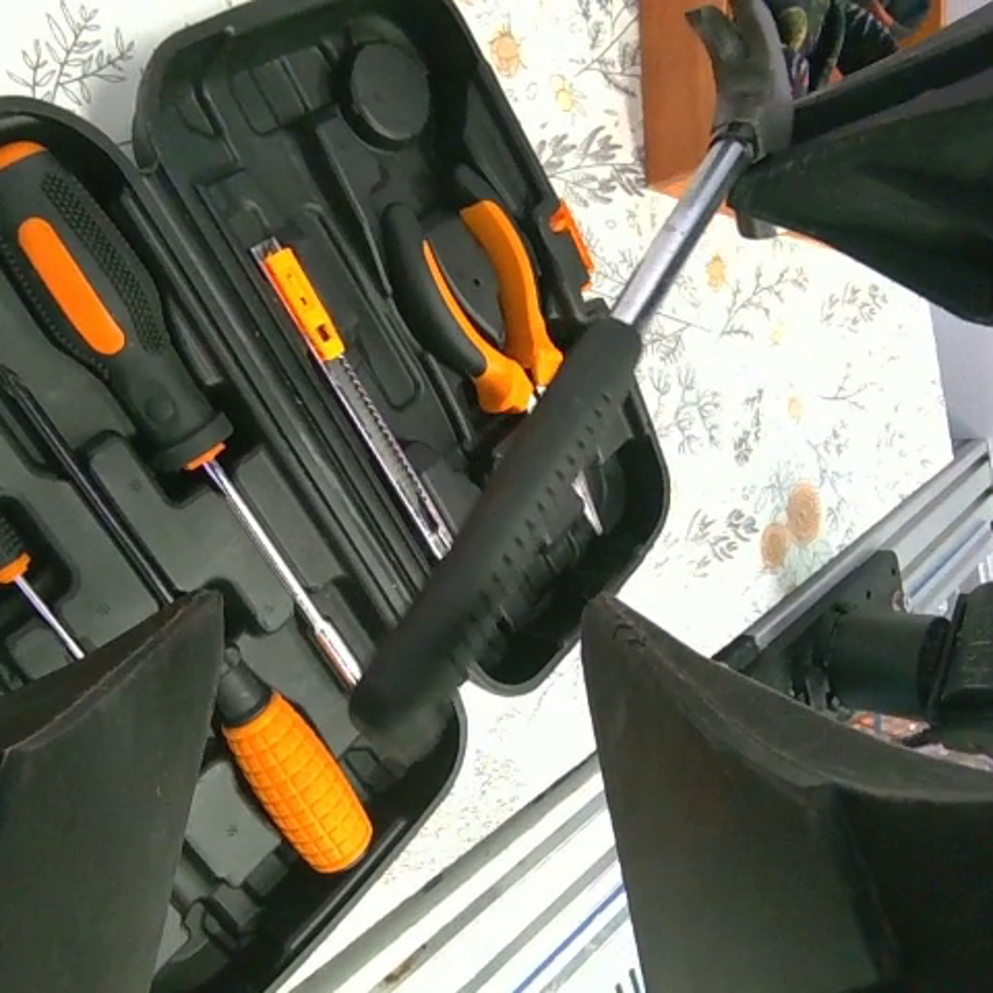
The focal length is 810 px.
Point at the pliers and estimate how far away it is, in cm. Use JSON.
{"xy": [512, 373], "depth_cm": 31.5}
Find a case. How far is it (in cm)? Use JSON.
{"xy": [292, 118], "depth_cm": 28.3}
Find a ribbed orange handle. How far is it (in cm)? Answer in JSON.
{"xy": [296, 776], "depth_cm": 25.0}
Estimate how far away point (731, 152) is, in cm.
21.5
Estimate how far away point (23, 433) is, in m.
0.218
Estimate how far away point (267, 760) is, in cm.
24.7
